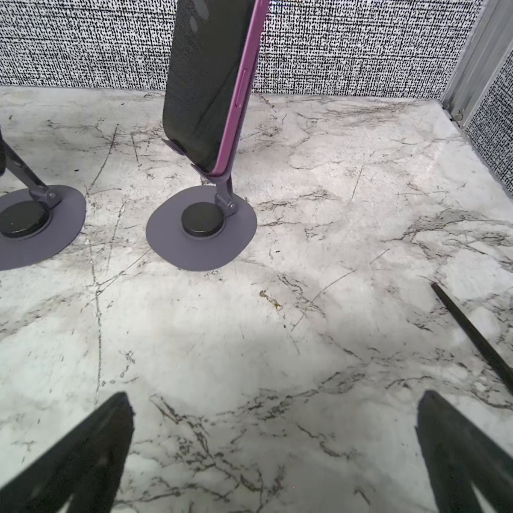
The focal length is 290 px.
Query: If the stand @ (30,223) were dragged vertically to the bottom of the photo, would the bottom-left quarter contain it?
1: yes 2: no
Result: 1
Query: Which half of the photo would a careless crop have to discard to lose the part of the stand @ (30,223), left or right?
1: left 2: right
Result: 1
